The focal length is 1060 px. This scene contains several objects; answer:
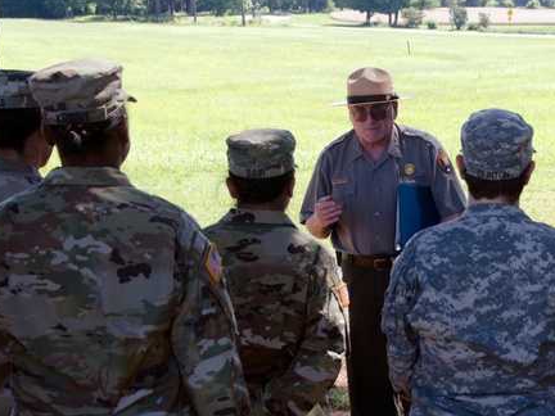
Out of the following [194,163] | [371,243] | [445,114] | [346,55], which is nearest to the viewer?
[371,243]

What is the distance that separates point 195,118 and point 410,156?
23.1 metres

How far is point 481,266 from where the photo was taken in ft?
10.7

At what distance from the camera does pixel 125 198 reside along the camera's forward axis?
3.04m

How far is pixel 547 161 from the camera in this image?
1897 centimetres

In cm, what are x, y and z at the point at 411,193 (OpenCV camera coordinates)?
(69, -8, 544)

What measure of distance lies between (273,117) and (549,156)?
33.3 feet

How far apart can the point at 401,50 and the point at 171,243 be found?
59.0 m

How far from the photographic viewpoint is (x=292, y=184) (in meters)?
3.84

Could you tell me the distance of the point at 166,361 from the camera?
309cm

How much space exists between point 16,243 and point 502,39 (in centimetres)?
7430

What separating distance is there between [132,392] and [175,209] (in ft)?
1.73

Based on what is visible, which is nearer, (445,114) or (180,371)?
(180,371)

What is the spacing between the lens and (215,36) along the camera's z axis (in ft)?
239

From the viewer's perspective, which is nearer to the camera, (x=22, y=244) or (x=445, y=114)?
(x=22, y=244)

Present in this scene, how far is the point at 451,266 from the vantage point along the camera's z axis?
331 cm

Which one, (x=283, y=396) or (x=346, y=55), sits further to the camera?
(x=346, y=55)

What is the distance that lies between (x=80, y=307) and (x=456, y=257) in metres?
1.16

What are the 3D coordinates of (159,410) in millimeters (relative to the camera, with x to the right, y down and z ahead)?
(-332, 576, 3053)

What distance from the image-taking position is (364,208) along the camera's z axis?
5.52 m

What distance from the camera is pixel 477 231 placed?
131 inches

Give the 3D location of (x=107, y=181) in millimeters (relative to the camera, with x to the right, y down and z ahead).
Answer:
(-477, -74, 3053)

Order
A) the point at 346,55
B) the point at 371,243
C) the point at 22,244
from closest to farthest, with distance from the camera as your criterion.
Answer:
the point at 22,244 < the point at 371,243 < the point at 346,55
